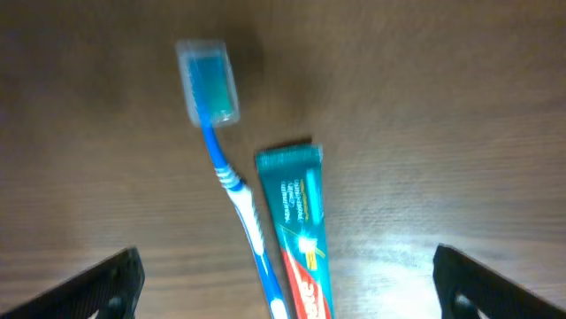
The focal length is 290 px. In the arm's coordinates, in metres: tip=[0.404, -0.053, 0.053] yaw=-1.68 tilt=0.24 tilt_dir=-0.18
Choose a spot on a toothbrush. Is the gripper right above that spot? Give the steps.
Toothbrush: pixel (239, 190)
Going straight down, the gripper lands at: (278, 210)
Error right in the picture ≈ -0.021 m
Error up in the picture ≈ 0.007 m
Picture right, in the arm's axes = (cos(yaw), sin(yaw)) = (cos(-1.68), sin(-1.68)) = (-0.109, -0.994)
Picture up, in the arm's axes = (-sin(yaw), cos(yaw)) = (0.994, -0.109)
Move = error right × picture right + error up × picture up = -0.021 × (-0.109, -0.994) + 0.007 × (0.994, -0.109) = (0.009, 0.020) m
Goal = tip + move = (0.404, -0.053) + (0.009, 0.020) = (0.413, -0.033) m
Length of the move = √(0.009² + 0.020²) = 0.022 m
Lined up (within 0.02 m)? 0.022 ≥ 0.02, so no
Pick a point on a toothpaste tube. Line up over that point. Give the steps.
Toothpaste tube: pixel (289, 165)
Going straight down, the gripper lands at: (278, 210)
Error right in the picture ≈ 0.005 m
Error up in the picture ≈ 0.022 m
Picture right, in the arm's axes = (cos(yaw), sin(yaw)) = (cos(-1.68), sin(-1.68)) = (-0.109, -0.994)
Picture up, in the arm's axes = (-sin(yaw), cos(yaw)) = (0.994, -0.109)
Move = error right × picture right + error up × picture up = 0.005 × (-0.109, -0.994) + 0.022 × (0.994, -0.109) = (0.021, -0.007) m
Goal = tip + move = (0.404, -0.053) + (0.021, -0.007) = (0.425, -0.060) m
Length of the move = √(0.021² + (-0.007)²) = 0.022 m
Lined up to begin with (within 0.02 m)? 0.022 ≥ 0.02, so no
